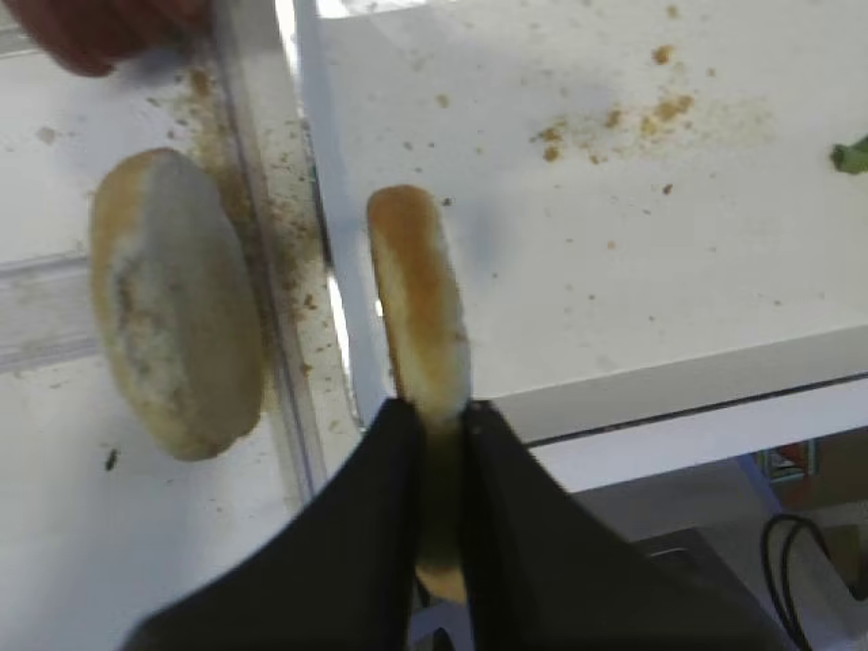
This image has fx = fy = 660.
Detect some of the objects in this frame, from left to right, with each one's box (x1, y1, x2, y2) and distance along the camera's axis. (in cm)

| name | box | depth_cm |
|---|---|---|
| white cutting board | [0, 52, 302, 651] | 25.0 |
| white cutting board | [296, 0, 868, 439] | 24.7 |
| black cable | [761, 514, 830, 651] | 45.9 |

